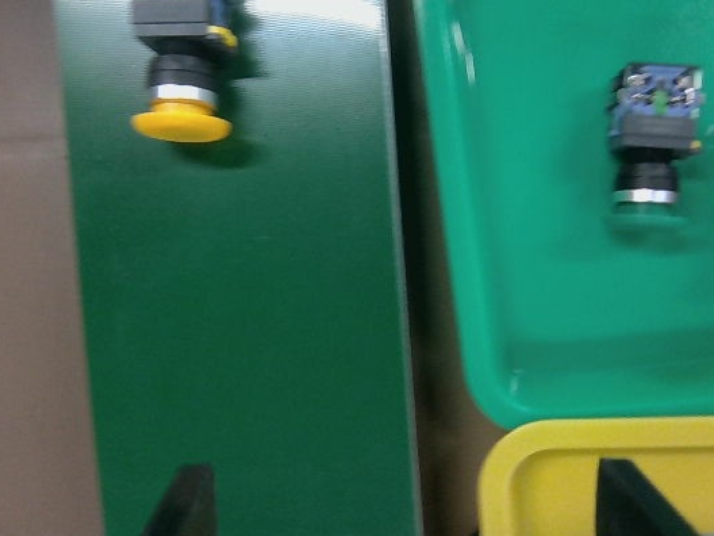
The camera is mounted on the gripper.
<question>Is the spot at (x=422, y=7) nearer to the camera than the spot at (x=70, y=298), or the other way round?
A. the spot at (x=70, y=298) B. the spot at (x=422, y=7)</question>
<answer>B</answer>
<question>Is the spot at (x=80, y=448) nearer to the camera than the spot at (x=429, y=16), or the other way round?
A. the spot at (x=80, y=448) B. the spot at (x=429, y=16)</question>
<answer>B</answer>
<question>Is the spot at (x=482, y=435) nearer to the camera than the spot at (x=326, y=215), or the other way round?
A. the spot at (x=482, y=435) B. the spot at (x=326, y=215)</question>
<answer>B</answer>
